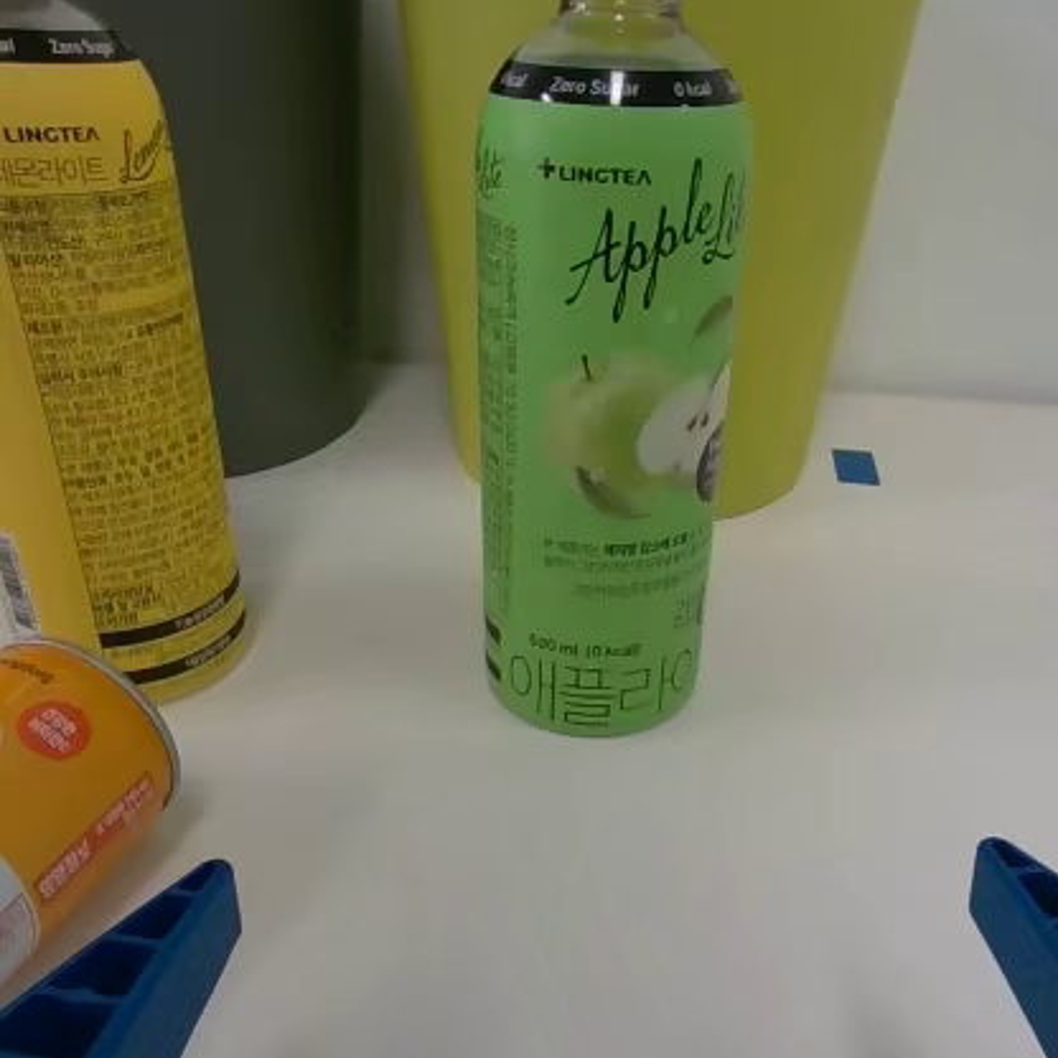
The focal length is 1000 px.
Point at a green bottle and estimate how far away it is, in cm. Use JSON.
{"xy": [611, 176], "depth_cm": 20.2}
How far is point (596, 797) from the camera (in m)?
0.261
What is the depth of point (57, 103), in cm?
20.6
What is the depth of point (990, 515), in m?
0.418
